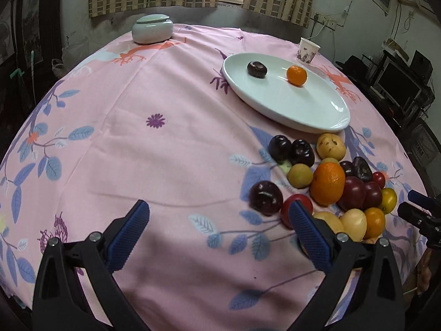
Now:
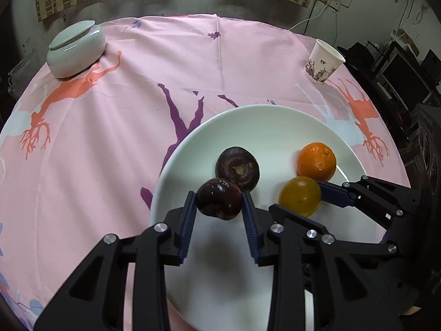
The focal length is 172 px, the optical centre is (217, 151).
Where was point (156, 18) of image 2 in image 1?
[199, 26]
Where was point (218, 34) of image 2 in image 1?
[243, 37]
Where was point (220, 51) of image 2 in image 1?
[245, 45]
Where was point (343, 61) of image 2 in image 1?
[318, 47]
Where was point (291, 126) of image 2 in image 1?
[283, 65]
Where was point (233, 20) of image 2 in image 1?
[251, 33]
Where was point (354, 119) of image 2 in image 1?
[329, 79]
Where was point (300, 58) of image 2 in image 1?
[294, 53]
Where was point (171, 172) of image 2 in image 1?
[230, 59]
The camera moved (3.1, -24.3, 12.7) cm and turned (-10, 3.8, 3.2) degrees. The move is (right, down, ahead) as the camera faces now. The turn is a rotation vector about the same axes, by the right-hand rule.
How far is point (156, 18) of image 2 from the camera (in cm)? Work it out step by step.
In image 1: (199, 26)
Lens distortion: too large to triangulate
Depth by eye ≈ 34.5 cm
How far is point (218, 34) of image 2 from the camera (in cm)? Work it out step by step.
In image 1: (243, 37)
Lens distortion: too large to triangulate
Depth by eye ≈ 31.6 cm
